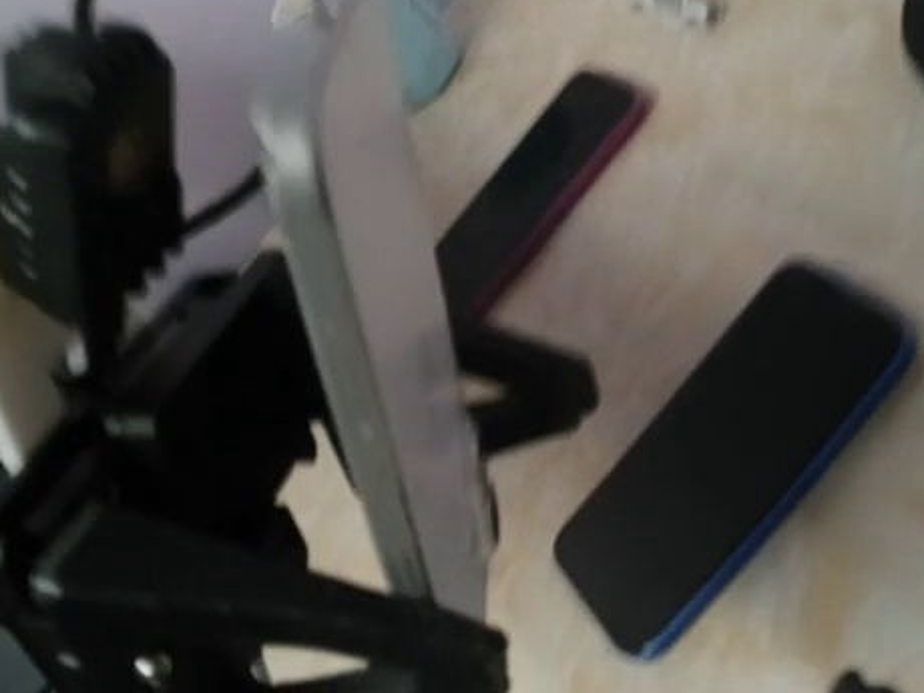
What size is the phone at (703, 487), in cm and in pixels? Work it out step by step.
True size ~ 14.4 cm
Opposite edges: (597, 616), (864, 293)
Apparent size = sqrt((864 - 597)**2 + (616 - 293)**2) = 419 px
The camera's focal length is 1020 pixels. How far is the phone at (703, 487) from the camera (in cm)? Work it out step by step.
Distance from the camera = focal length * true size / apparent size = 1020 * 14.4 / 419 = 35.1 cm
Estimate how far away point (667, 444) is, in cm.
36.3
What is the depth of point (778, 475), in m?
0.319
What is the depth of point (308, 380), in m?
0.253
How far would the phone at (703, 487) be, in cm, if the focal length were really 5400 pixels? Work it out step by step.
Distance from the camera = focal length * true size / apparent size = 5400 * 14.4 / 419 = 185.6 cm
